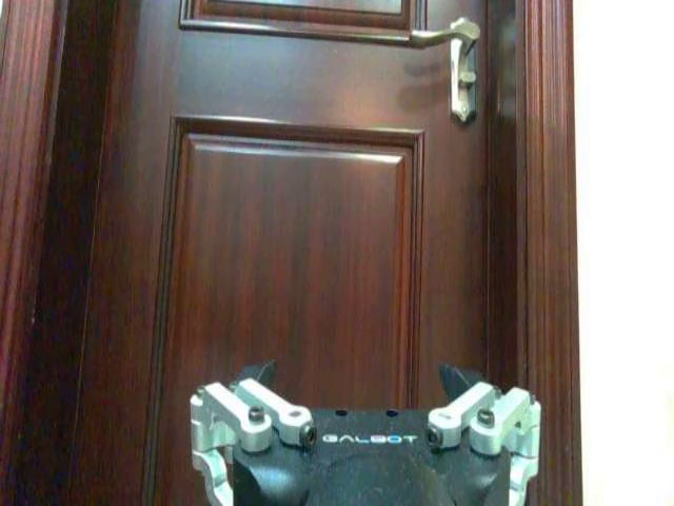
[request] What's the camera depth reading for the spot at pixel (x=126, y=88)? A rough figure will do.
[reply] Roughly 0.60 meters from the viewpoint.
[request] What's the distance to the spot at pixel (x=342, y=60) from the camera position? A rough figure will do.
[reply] It's roughly 0.61 meters from the lens.
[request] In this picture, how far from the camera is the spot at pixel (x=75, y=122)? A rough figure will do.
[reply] The spot at pixel (x=75, y=122) sits about 0.52 meters away.
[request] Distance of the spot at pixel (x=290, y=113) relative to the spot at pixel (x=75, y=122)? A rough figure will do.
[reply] ~0.33 meters
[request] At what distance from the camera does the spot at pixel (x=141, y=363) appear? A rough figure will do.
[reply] 0.56 meters, roughly.
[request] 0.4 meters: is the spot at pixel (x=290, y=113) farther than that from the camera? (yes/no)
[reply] Yes
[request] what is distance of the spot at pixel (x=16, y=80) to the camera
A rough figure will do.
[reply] Estimated at 0.47 meters.
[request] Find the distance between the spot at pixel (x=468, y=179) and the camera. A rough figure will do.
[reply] Approximately 0.60 meters.
